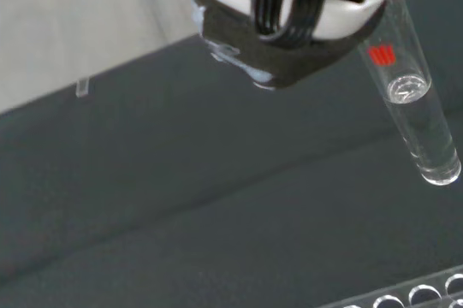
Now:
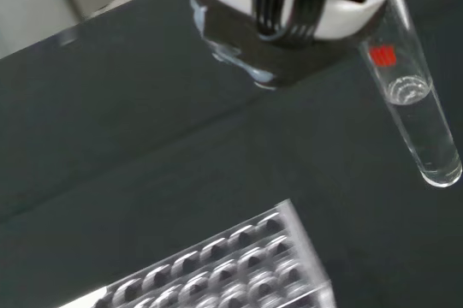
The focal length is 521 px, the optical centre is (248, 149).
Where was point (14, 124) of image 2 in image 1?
[197, 110]
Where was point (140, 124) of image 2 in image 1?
[332, 121]
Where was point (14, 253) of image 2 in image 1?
[198, 246]
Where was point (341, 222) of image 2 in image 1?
out of view
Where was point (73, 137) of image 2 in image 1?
[257, 129]
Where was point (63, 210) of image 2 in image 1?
[249, 206]
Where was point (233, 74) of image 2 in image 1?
[443, 72]
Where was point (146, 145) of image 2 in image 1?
[340, 144]
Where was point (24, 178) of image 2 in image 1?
[207, 167]
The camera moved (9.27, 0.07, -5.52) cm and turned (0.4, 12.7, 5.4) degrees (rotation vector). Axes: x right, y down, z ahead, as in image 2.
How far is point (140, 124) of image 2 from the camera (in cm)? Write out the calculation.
Match in image 1: (332, 121)
Lens distortion: small
Corrected for the turn = (332, 121) rotated by (-0.4, -12.7, -5.4) degrees = (213, 123)
Disparity in x = 213 − 140 = 73 px
Pixels from centre = 213 − 248 = -35 px
Depth = (focal length × move right − pixels from centre × move ahead) / disparity = (521 × 9.27 − (-35) × (-5.52)) / 73 = (4829.67 − 193.2) / 73 = 4636.47 / 73 = 63.5 cm
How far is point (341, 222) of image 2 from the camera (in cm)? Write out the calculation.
Match in image 1: out of view, so can't triangulate
Depth ≈ 48.8 cm
